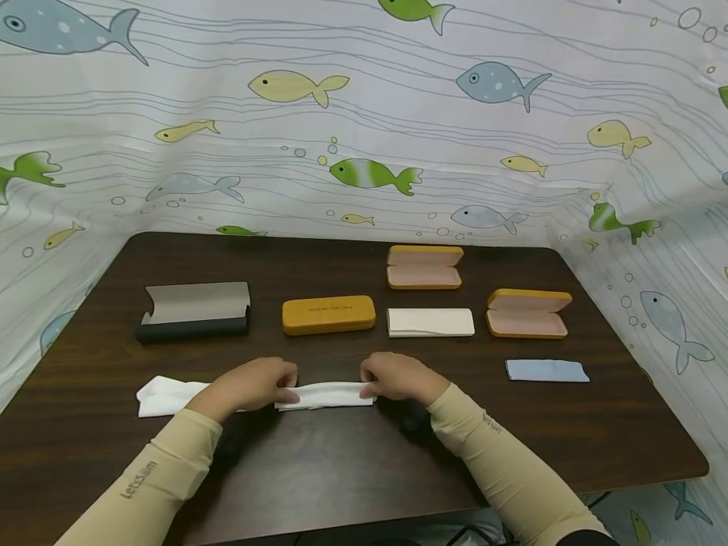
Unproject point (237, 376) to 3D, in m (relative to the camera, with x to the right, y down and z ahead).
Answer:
(-0.155, 0.144, 0.464)

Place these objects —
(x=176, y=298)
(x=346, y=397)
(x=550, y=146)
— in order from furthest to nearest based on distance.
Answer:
(x=176, y=298)
(x=550, y=146)
(x=346, y=397)

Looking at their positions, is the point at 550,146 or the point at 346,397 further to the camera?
the point at 550,146

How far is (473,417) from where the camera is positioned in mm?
429

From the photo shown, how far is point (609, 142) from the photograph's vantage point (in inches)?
24.08

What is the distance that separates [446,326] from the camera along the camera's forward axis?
0.64m

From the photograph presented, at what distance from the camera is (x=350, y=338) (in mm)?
640

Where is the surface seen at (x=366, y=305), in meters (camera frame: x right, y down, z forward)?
(0.007, 0.067, 0.661)

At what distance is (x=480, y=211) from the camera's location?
0.74m

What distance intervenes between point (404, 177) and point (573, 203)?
15.31 inches

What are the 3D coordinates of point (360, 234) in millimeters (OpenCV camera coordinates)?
(-5, -97, 801)

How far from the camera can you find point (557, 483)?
0.39m

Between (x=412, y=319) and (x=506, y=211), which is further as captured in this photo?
(x=506, y=211)

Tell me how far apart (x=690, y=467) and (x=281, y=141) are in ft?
2.90

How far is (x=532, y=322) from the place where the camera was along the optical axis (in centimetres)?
65.6

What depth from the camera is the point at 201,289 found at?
26.93 inches

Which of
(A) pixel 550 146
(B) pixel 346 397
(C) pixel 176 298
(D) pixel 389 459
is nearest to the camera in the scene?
(D) pixel 389 459

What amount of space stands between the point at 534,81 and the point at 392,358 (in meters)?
0.54

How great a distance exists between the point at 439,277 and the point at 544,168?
12.57 inches

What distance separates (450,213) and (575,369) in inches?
16.52

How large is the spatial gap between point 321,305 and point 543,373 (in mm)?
419

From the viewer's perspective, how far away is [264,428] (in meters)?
0.51

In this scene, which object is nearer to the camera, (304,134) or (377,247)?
(304,134)
